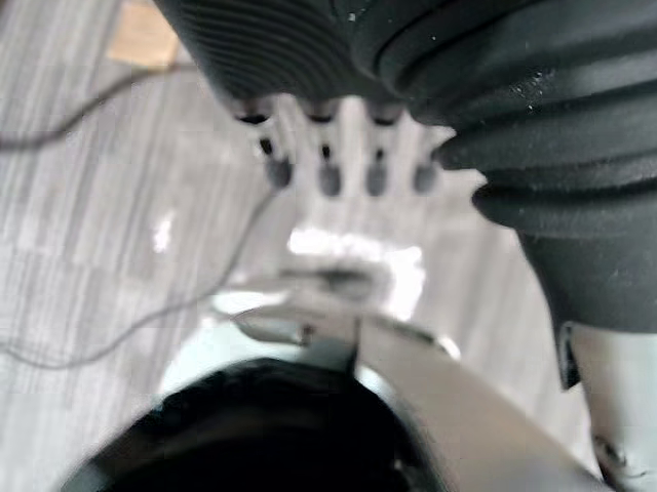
How far away from the viewer does the spot at pixel [387, 43] sit in cm? Answer in JSON.

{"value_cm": 6}

Tell me how far into the scene the spot at pixel [141, 291] sits, measured from the camera. Answer in cm. Answer in JSON.

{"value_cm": 58}

What's the depth of the spot at pixel [62, 76] in this frame in cm? Answer in JSON.

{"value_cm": 56}

Let me check the distance from the spot at pixel [227, 83] to the spot at pixel [62, 76]. Answer in cm. Answer in JSON.

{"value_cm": 73}

How much distance separates the camera from the spot at pixel [38, 58] in cm? Answer in JSON.

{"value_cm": 56}

